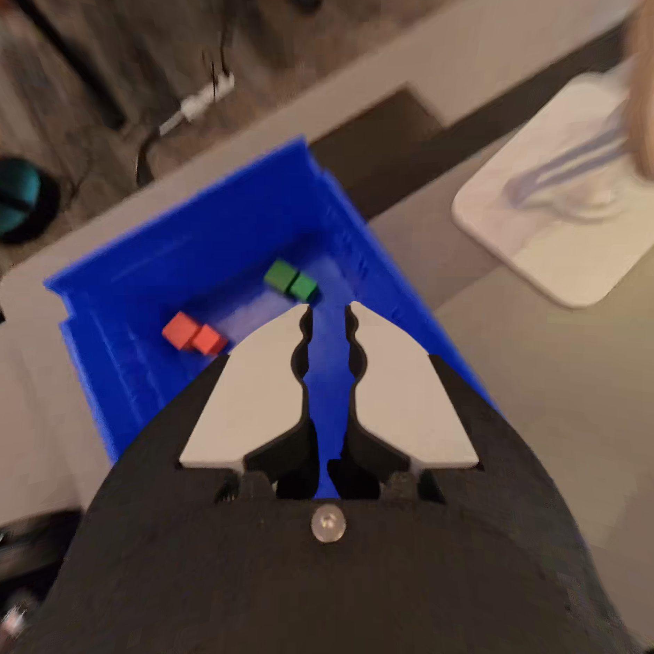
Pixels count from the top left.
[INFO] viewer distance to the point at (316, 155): 0.320 metres
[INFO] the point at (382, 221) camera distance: 0.297 metres
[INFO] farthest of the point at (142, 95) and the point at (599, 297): the point at (142, 95)
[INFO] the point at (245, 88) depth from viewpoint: 1.253 metres
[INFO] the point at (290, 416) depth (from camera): 0.072 metres
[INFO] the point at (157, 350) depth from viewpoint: 0.258 metres
